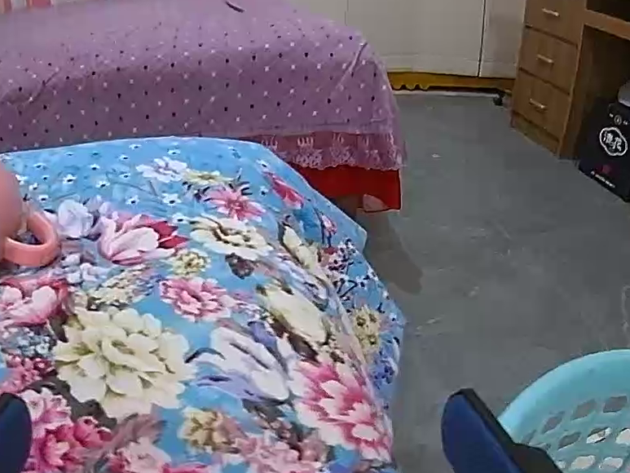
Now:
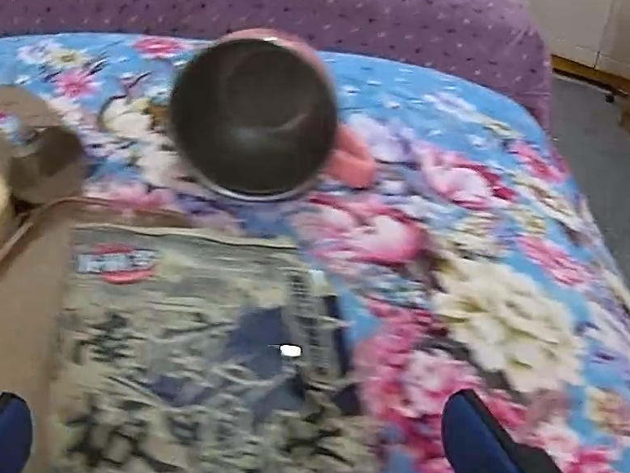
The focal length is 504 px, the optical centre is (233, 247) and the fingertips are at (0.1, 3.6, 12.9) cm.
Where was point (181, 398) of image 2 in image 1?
out of view
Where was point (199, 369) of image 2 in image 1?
out of view
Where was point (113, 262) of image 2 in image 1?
out of view
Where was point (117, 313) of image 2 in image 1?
out of view
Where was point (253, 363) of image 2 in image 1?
out of view
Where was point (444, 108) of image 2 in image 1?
[151, 175]
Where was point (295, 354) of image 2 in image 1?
out of view
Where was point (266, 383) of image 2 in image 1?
out of view
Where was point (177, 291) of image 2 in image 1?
out of view
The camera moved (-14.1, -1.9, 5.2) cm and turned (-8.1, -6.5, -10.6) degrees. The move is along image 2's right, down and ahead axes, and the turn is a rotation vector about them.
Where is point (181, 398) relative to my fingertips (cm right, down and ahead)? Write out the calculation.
Same point in image 1: out of view, so can't triangulate
Depth by eye ≈ 13.6 cm
Right of the camera ≈ -1.5 cm
Down from the camera ≈ 4.2 cm
From the fingertips = (right, down, depth) - fingertips = (-1.5, 4.2, 13.6) - (0.1, 3.6, 12.9) = (-1.6, 0.6, 0.7) cm
Would closing now pinch that exact spot? maybe
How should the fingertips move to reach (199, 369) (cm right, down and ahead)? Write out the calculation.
Same point in image 1: out of view, so can't triangulate
Depth by eye ≈ 14.5 cm
Right of the camera = (x - centre x) · depth / focal length = (199 - 233) · 14.5 / 504 = -1.0 cm
Down from the camera = (y - centre y) · depth / focal length = (369 - 247) · 14.5 / 504 = 3.5 cm
From the fingertips = (right, down, depth) - fingertips = (-1.0, 3.5, 14.5) - (0.1, 3.6, 12.9) = (-1.1, -0.1, 1.6) cm
Would closing now pinch that exact spot? no
